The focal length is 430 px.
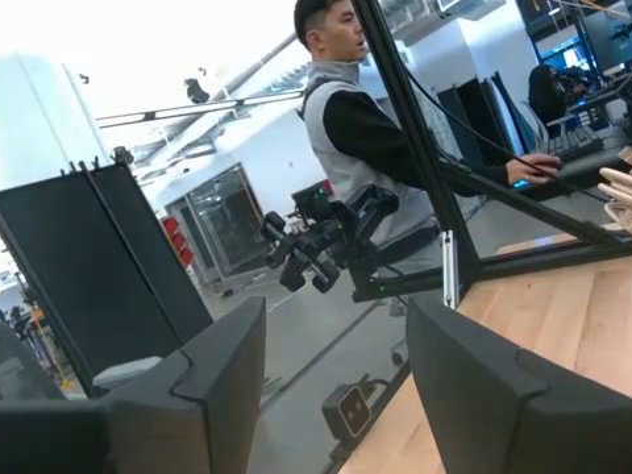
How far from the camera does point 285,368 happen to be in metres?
2.863

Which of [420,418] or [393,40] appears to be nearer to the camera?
[420,418]

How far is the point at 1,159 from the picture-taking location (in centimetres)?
269.5

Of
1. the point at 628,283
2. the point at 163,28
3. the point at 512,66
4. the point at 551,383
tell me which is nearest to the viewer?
the point at 551,383

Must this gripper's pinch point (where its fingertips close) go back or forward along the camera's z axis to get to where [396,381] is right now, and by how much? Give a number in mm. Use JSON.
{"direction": "forward", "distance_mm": 460}

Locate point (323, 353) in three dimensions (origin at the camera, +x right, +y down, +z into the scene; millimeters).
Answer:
(46, 788, 2892)

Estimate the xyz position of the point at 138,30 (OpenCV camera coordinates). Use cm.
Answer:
(-151.1, -175.7, 357.4)

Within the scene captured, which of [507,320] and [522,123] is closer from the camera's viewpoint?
[507,320]

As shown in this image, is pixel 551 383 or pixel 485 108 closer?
pixel 551 383

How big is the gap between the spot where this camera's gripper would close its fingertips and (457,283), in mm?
697

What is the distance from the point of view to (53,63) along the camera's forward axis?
2.936 meters

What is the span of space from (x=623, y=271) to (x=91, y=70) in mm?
3882

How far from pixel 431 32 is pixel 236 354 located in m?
6.323

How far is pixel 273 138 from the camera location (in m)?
4.847

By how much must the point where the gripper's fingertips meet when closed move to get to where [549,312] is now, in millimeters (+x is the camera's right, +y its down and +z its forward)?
(307, 83, 474)

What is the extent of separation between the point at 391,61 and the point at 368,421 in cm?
58.0

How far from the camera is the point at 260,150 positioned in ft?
15.690

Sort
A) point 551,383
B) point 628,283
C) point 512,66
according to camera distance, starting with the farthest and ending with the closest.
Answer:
point 512,66 → point 628,283 → point 551,383

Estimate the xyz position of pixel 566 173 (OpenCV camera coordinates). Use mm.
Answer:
(624, -159, 1085)

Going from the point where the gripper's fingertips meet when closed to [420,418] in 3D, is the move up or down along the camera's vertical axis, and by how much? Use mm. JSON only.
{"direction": "down", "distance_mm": 181}

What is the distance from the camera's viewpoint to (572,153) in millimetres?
1170

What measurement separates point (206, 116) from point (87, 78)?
50.41 inches

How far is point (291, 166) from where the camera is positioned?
16.160 ft

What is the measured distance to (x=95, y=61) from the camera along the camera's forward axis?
341.9cm

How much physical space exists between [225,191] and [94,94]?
5.143 feet

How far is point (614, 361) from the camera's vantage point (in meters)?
0.438

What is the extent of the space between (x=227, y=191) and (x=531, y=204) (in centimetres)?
414.0
